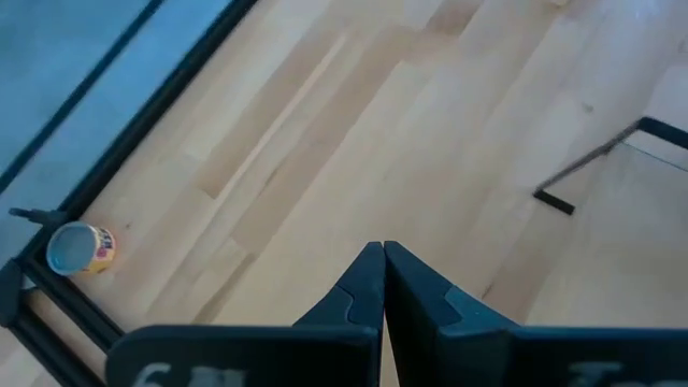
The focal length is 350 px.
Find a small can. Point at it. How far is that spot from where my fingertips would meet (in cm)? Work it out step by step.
Where the fingertips would meet: at (379, 258), depth ≈ 11.0 cm
Small can: at (82, 247), depth ≈ 42.1 cm
Forward = object depth − fingertip depth = 42.1 − 11.0 = 31.1 cm
Right of the fingertips ≈ -33.4 cm
Down from the fingertips ≈ 4.3 cm
Distance = √(forward² + right² + down²) = √(31.1² + (-33.4)² + 4.3²) = 45.8 cm
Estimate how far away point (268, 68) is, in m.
0.49
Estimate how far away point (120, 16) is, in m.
1.70
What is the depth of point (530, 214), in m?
0.39
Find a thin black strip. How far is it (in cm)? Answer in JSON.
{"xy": [46, 345], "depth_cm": 40.7}
